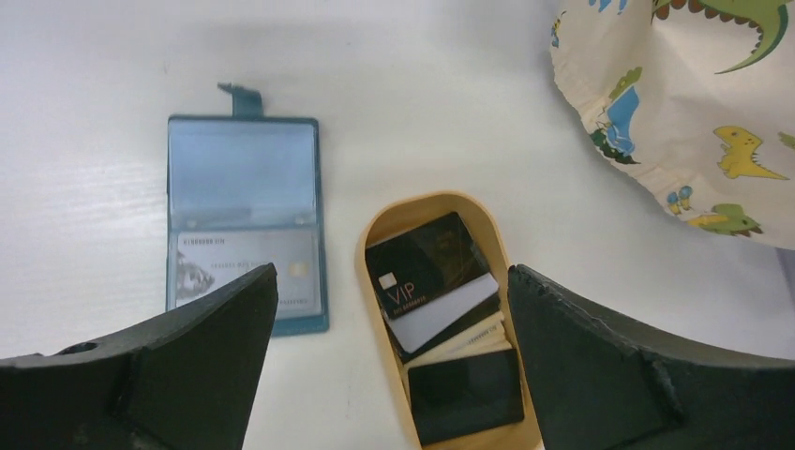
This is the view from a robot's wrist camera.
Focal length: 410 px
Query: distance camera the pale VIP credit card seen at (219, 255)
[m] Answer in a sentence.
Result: Measured from the camera, the pale VIP credit card seen at (219, 255) is 0.266 meters away.
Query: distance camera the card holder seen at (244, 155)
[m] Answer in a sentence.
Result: Measured from the camera, the card holder seen at (244, 155) is 0.284 meters away.
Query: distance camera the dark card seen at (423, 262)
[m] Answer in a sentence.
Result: Measured from the camera, the dark card seen at (423, 262) is 0.292 meters away.
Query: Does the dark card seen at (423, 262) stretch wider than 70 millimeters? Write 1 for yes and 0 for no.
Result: 0
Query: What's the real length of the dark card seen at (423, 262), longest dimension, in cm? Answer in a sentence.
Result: The longest side of the dark card seen at (423, 262) is approximately 8.2 centimeters.
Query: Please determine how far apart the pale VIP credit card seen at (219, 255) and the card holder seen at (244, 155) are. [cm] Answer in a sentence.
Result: Taking depth into account, the pale VIP credit card seen at (219, 255) and the card holder seen at (244, 155) are 7.2 centimeters apart.
